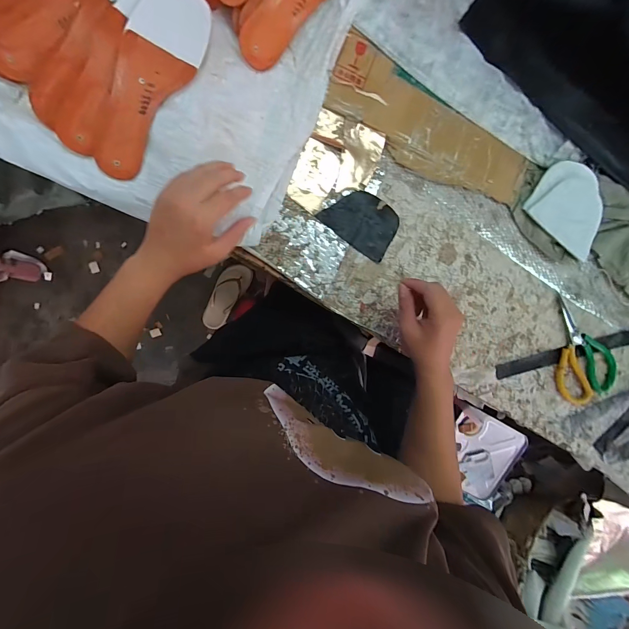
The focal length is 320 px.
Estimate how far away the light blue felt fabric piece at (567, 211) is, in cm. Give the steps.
Edge pixels: (541, 177), (598, 229)
Real span ≈ 12.0 cm
Span in the image = √((598 − 541)² + (229 − 177)²) = 77 px
Depth = focal length × real span ÷ span in the image = 320 × 12.0 ÷ 77 = 49.9 cm
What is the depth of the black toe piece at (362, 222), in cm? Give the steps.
Edge pixels: (317, 212), (381, 261)
Real span ≈ 11.9 cm
Span in the image = √((381 − 317)² + (261 − 212)²) = 81 px
Depth = focal length × real span ÷ span in the image = 320 × 11.9 ÷ 81 = 47.0 cm
